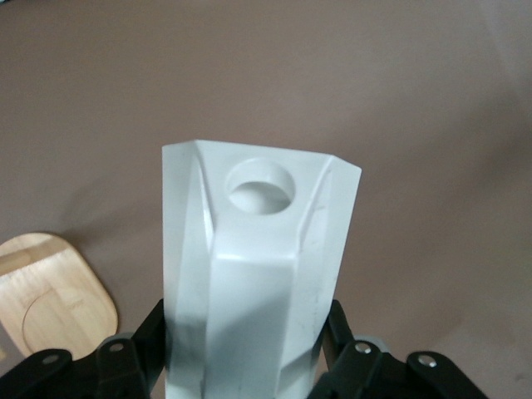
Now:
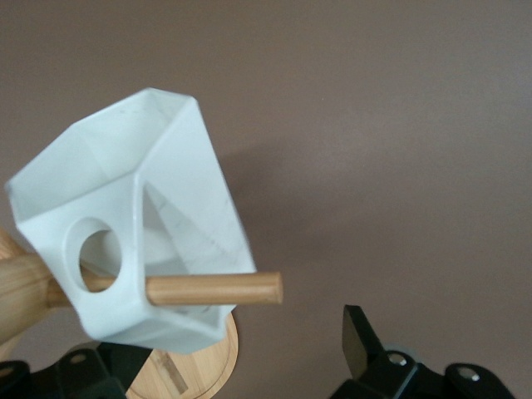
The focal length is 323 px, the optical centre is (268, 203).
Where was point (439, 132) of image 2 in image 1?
[259, 121]
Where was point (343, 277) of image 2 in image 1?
hidden
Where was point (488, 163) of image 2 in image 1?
[309, 137]
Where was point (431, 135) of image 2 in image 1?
[253, 124]
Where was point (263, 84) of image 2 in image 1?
[96, 115]
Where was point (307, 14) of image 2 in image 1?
[122, 47]
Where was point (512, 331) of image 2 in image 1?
[347, 266]
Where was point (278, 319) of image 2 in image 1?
[146, 292]
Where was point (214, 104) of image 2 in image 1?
[59, 140]
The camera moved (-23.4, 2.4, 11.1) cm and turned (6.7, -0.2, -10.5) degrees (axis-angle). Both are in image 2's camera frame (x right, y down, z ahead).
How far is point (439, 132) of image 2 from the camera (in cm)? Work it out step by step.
Same point in image 1: (259, 121)
Lens distortion: small
Corrected for the turn = (259, 121) rotated by (-6.7, 0.2, 10.5) degrees = (272, 160)
Parallax in x = 272 - 439 = -167 px
Pixels from centre = 272 - 268 = 4 px
Depth = (focal length * move right - pixels from centre * move ahead) / parallax = (323 * (-23.4) - 4 * 11.1) / (-167) = (-7558.2 - 44.4) / (-167) = -7602.6 / (-167) = 45.5 cm
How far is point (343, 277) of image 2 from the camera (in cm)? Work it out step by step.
Same point in image 1: hidden, so can't triangulate
Depth ≈ 40.8 cm
